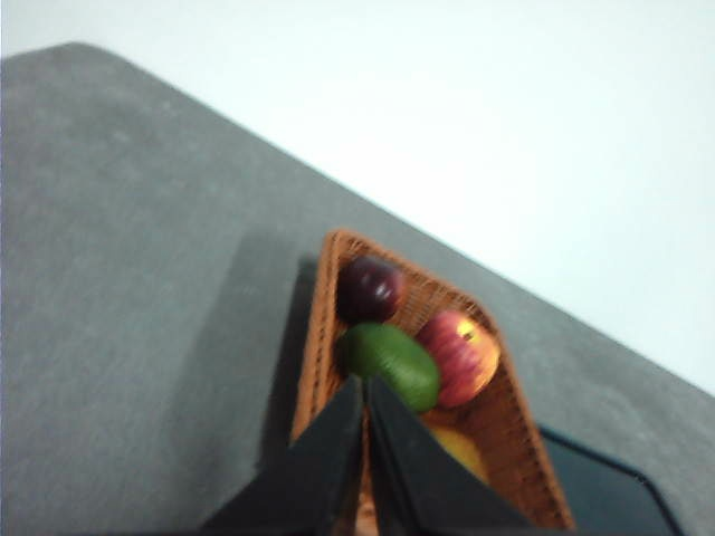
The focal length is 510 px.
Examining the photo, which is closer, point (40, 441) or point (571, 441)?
point (40, 441)

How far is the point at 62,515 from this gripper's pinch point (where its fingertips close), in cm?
18.7

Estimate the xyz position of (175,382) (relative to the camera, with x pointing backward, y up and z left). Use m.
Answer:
(-0.313, -0.070, 0.117)

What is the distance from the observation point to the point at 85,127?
0.484 meters

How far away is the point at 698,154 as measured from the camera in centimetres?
74.8

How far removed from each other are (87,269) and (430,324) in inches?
10.10

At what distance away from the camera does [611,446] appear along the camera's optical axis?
1.914 feet

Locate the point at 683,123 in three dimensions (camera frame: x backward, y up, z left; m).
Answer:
(-0.723, 0.207, -0.450)

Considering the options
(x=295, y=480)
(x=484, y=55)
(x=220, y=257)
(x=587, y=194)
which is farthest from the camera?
(x=587, y=194)

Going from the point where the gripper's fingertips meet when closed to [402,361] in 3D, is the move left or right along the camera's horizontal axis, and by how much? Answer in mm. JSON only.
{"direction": "right", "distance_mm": 25}

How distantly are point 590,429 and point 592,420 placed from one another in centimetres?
2.6

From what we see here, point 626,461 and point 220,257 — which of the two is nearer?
point 220,257

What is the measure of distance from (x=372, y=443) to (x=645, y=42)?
0.744 metres

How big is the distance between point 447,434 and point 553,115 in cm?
53.3

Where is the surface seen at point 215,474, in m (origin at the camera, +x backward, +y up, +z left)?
(-0.281, -0.113, 0.083)

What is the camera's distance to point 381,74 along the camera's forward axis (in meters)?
0.677

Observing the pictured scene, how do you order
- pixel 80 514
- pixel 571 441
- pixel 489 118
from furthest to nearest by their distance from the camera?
1. pixel 489 118
2. pixel 571 441
3. pixel 80 514

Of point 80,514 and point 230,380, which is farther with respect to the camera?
point 230,380

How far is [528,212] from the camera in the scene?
791mm

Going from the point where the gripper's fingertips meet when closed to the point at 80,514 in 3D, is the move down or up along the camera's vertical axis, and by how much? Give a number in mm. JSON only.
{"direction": "down", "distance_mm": 81}

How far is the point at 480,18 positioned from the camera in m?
0.644

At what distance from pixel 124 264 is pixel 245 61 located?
40.1 centimetres

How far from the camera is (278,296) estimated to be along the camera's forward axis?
0.444 m

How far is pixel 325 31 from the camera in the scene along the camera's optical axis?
649mm

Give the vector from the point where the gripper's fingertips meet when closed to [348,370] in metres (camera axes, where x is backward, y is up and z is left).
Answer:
(-0.251, -0.045, 0.014)

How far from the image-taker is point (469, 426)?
1.369ft

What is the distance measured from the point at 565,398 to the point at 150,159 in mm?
537
